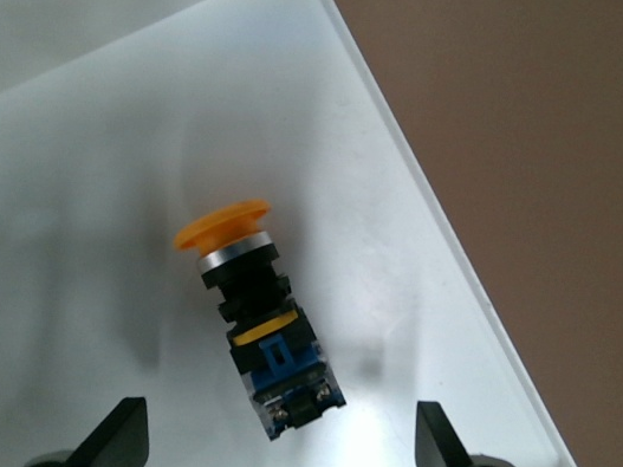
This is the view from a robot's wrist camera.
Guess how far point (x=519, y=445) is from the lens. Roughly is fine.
0.20 m
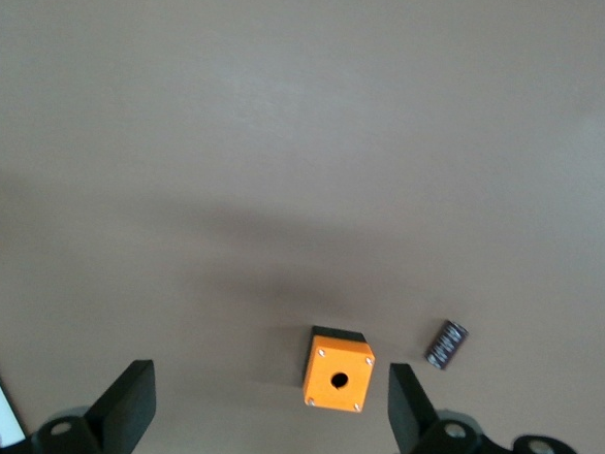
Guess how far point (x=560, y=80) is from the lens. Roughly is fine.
0.50 m
